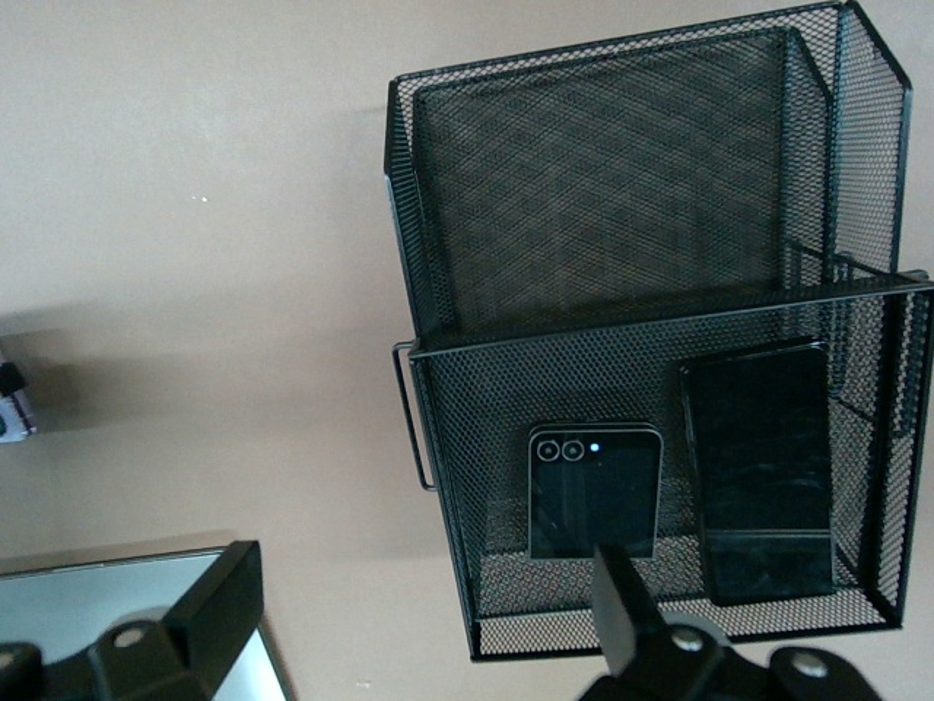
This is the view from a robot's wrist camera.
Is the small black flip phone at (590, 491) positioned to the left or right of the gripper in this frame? Right, judging by the image.
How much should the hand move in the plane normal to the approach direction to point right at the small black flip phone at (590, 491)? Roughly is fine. The gripper should go 8 centimeters right and 3 centimeters down.
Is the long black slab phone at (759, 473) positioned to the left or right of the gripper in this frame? Right, judging by the image.
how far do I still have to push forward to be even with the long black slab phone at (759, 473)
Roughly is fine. Roughly 14 centimeters.
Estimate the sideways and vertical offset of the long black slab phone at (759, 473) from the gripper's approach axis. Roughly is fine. To center the long black slab phone at (759, 473) on the tool axis, the gripper moves 17 centimeters right and 2 centimeters down.
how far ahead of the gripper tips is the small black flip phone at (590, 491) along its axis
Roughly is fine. 14 centimeters or so.
